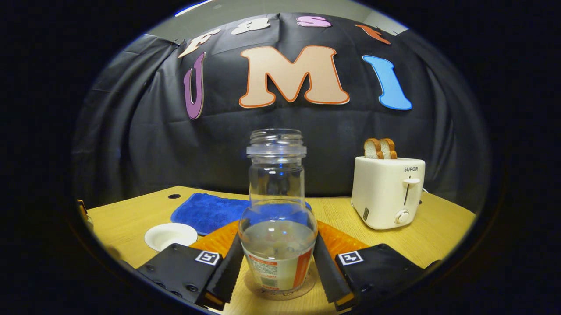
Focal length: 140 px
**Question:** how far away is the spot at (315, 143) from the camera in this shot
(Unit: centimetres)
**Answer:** Its depth is about 40.9 cm.

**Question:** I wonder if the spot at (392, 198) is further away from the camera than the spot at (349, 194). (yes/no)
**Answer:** no

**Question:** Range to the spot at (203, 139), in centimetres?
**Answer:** It's about 48.4 cm away.

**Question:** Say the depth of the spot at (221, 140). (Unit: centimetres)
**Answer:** Looks like 46.8 cm.

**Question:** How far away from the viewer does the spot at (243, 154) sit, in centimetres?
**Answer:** 46.0 cm or so.

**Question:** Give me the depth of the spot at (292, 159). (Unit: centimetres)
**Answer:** It's about 8.4 cm away.

